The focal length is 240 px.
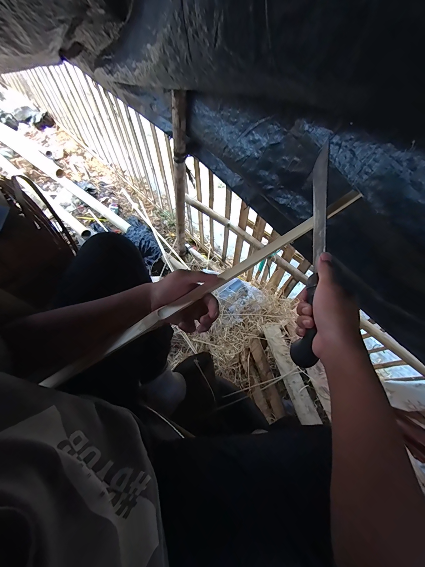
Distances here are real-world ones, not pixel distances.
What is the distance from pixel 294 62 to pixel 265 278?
95.7cm

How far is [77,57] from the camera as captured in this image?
927mm

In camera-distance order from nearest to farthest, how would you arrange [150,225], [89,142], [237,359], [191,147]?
[191,147] < [237,359] < [150,225] < [89,142]

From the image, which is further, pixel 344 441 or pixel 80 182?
pixel 80 182

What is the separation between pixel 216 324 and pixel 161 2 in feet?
3.562

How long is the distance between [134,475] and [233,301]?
1003mm

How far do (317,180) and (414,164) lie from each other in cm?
18.9

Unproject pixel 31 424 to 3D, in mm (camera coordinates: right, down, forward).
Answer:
(-214, 166, 282)

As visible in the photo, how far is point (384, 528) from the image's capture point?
0.219 meters

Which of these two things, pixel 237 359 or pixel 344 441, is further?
pixel 237 359

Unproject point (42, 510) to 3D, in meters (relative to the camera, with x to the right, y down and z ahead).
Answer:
(-0.144, 0.191, 0.202)

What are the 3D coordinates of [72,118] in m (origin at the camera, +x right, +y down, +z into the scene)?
(-1.093, -1.286, 1.874)

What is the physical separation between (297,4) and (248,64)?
117 millimetres

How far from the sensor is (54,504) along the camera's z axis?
21.2 centimetres

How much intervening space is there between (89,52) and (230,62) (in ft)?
2.487

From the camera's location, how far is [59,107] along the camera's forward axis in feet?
6.174

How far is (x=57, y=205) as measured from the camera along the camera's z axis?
1.616 meters

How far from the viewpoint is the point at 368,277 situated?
67.0cm

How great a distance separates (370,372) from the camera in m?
0.265

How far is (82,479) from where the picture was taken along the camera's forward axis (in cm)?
24.5

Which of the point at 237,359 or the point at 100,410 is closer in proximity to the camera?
the point at 100,410

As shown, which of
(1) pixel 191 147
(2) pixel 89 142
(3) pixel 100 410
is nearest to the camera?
(3) pixel 100 410

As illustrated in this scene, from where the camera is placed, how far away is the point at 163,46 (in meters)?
0.539
